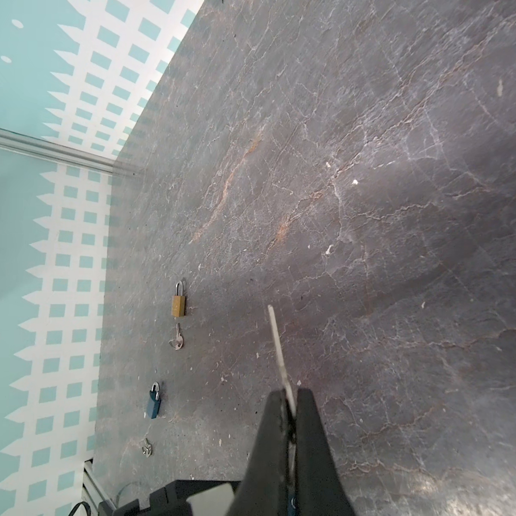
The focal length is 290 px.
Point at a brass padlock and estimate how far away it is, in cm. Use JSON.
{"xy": [179, 296], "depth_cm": 36.7}
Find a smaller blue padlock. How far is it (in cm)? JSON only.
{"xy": [154, 403], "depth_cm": 39.3}
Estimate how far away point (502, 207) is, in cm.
13.4
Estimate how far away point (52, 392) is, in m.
0.68
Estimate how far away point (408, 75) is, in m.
0.18
